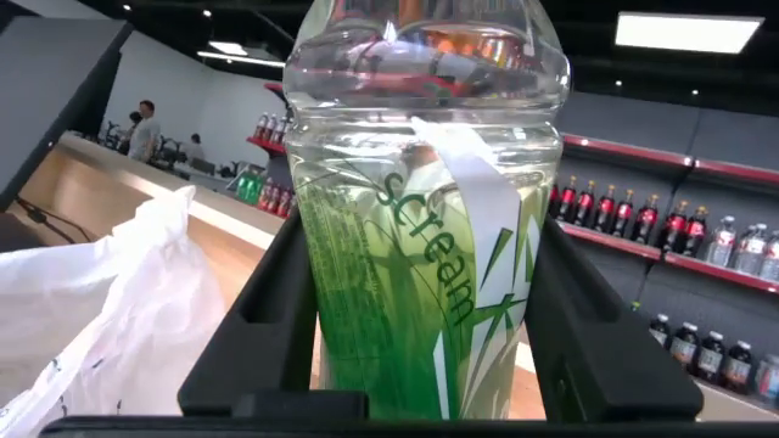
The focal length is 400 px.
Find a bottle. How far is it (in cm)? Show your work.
Pixel: (648, 213)
Edge pixels: (639, 243), (653, 195)
Size in pixels = √((653 − 639)² + (243 − 195)²) = 50 px
Real size ≈ 21.6 cm
Depth = focal length × real size / size in pixels = 400 × 21.6 / 50 = 172.8 cm
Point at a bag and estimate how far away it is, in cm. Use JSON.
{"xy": [68, 305], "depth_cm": 37.2}
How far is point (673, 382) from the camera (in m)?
0.065
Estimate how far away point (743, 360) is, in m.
1.456
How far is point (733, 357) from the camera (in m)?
1.480
